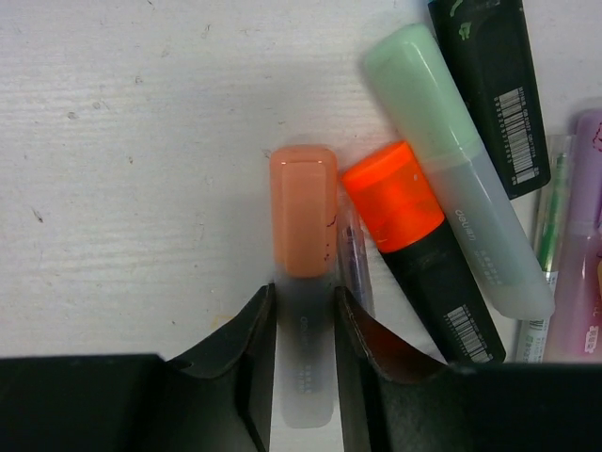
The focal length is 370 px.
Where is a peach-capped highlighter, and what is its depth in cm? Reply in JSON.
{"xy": [302, 169], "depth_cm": 12.1}
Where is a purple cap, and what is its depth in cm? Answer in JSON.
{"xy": [586, 187], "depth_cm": 13.5}
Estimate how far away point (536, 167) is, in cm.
13.2
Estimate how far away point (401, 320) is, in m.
0.158
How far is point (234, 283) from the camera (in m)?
0.150
